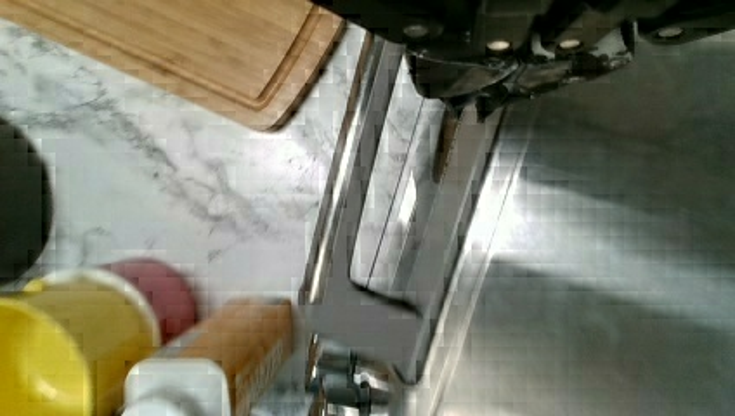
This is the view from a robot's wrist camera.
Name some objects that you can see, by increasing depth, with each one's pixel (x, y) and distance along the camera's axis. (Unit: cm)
- yellow cup: [70, 342]; 29.5 cm
- orange bottle with white cap: [224, 363]; 30.7 cm
- wooden cutting board: [250, 63]; 42.1 cm
- dark red cup: [169, 293]; 42.4 cm
- black round pan: [25, 182]; 45.1 cm

